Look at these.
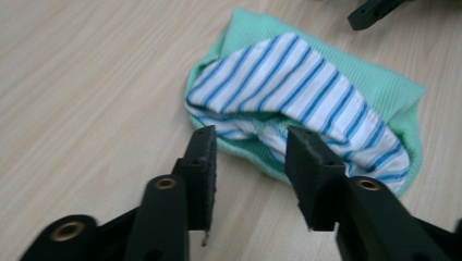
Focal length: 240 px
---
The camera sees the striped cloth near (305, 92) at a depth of six inches.
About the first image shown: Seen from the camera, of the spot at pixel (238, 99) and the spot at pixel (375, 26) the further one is the spot at pixel (375, 26).
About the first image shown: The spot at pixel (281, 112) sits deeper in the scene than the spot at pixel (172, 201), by three inches.
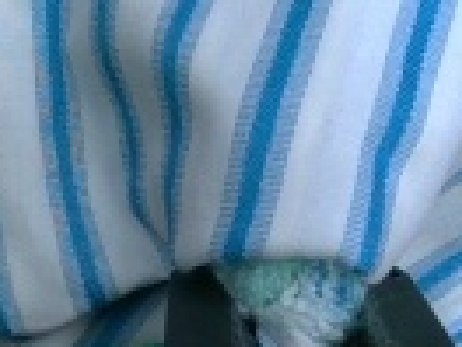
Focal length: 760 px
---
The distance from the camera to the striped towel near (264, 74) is three inches.
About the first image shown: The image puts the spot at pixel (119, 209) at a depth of six inches.
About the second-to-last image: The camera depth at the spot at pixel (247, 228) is six inches.
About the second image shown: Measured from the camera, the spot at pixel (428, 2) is three inches away.
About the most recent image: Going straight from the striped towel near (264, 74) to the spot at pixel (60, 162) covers one inch.
